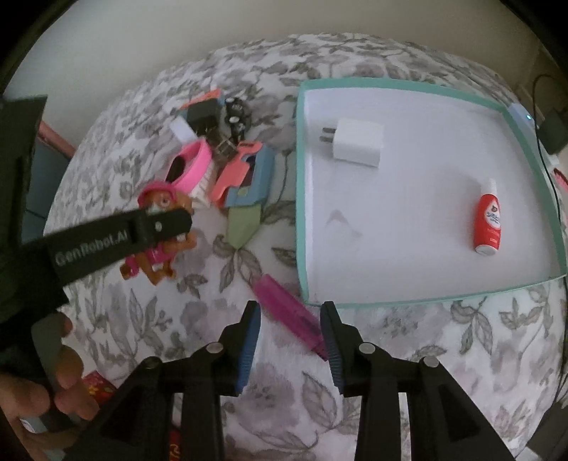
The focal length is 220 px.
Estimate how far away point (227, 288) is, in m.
0.18
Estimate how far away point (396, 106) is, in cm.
18.9
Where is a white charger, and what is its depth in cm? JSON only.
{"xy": [358, 139], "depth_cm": 15.9}
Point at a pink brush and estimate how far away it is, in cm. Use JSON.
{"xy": [284, 307], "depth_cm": 15.8}
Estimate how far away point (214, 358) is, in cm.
7.1
